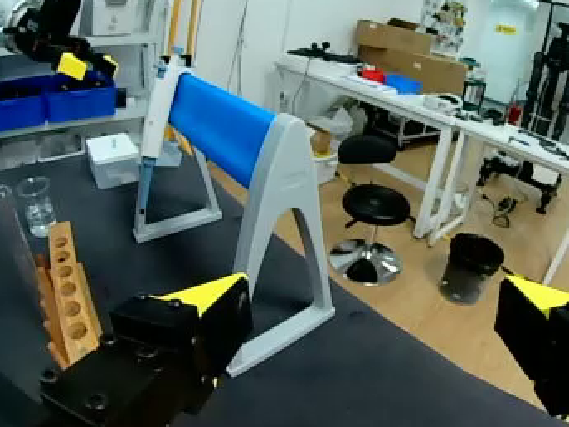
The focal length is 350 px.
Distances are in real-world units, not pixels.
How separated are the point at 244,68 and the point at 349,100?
122.2 cm

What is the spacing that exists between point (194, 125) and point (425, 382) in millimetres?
391

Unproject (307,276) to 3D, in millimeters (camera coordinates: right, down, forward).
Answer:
(32, 93, 515)

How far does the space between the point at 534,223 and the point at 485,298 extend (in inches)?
44.56

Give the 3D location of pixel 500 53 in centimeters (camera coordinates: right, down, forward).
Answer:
(345.4, -258.8, 449.0)

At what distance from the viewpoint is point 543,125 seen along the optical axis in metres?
2.230

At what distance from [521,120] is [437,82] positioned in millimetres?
932

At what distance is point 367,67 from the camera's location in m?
2.324

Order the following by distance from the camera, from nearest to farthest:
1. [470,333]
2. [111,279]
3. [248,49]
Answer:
[111,279], [470,333], [248,49]

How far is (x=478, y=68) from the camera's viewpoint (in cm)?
464.4

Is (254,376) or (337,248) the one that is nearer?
(254,376)

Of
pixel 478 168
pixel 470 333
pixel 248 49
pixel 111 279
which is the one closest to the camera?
pixel 111 279

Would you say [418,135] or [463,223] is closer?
[463,223]

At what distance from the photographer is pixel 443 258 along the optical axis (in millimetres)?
1813

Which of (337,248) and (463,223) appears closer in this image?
(337,248)

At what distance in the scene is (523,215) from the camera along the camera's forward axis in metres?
2.257

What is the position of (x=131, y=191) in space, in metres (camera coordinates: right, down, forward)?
(-0.318, -0.032, 0.675)

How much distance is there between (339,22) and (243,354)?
130.37 inches

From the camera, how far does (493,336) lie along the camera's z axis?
50.76 inches

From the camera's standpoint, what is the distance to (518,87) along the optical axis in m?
4.405

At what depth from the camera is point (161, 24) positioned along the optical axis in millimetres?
1670

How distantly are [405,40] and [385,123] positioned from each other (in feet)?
3.086

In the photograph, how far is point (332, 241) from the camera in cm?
191.0
